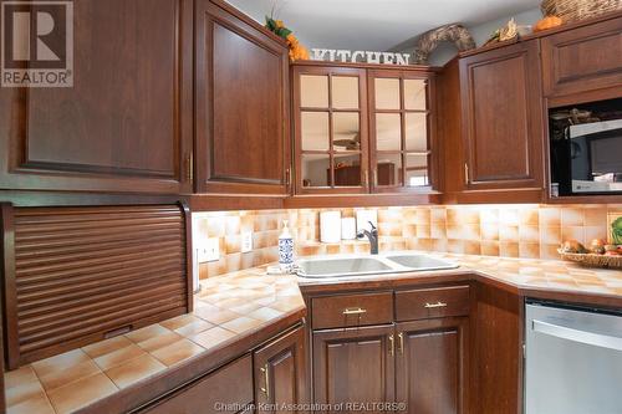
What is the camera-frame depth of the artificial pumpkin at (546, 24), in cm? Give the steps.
Opposite edges: (533, 27), (562, 19)
Actual size across the line of sight ≈ 15.3 cm
Size in the image = √((562 − 533)² + (27 − 19)²) = 30 px
Focal length ≈ 280 px
Distance = focal length × actual size ÷ size in the image = 280 × 15.3 ÷ 30 = 142.8 cm
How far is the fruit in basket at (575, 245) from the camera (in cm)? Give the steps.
Opposite edges: (561, 248), (587, 250)
Actual size across the line of sight ≈ 14.6 cm
Size in the image = √((587 − 561)² + (250 − 248)²) = 26 px
Distance = focal length × actual size ÷ size in the image = 280 × 14.6 ÷ 26 = 157.2 cm
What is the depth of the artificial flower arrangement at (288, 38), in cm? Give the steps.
Opposite edges: (268, 17), (303, 60)
Actual size across the line of sight ≈ 30.5 cm
Size in the image = √((303 − 268)² + (60 − 17)²) = 55 px
Distance = focal length × actual size ÷ size in the image = 280 × 30.5 ÷ 55 = 155.3 cm
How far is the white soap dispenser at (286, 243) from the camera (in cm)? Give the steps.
Opposite edges: (285, 220), (286, 271)
Actual size across the line of sight ≈ 29.8 cm
Size in the image = √((286 − 285)² + (271 − 220)²) = 51 px
Distance = focal length × actual size ÷ size in the image = 280 × 29.8 ÷ 51 = 163.6 cm
